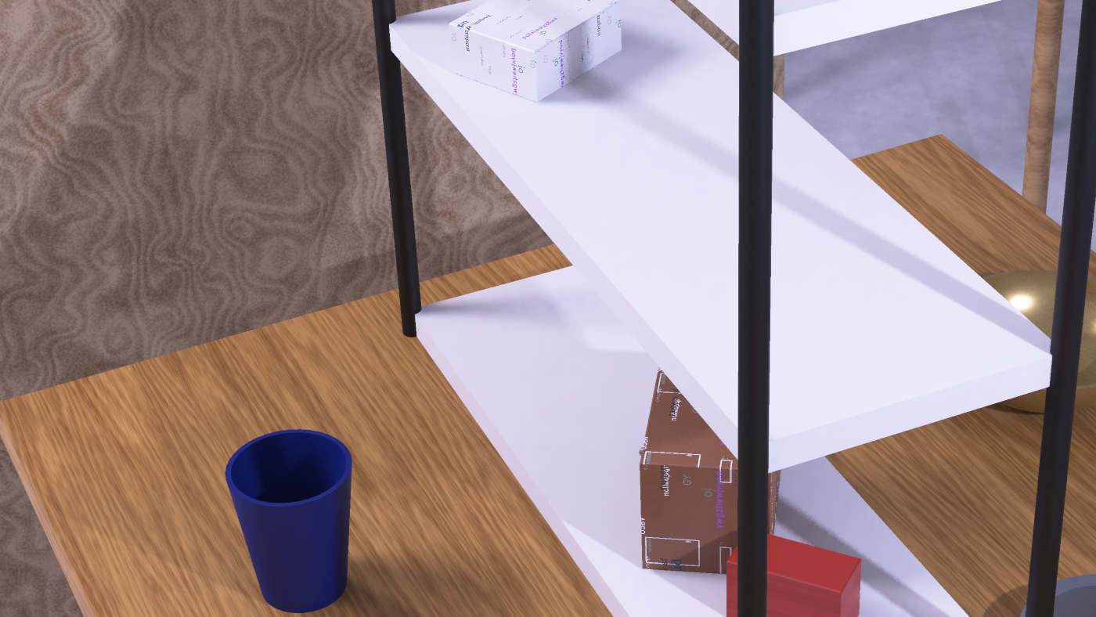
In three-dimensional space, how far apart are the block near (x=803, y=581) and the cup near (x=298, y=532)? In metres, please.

0.27

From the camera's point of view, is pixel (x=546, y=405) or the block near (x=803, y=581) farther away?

pixel (x=546, y=405)

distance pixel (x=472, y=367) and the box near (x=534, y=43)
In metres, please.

0.25

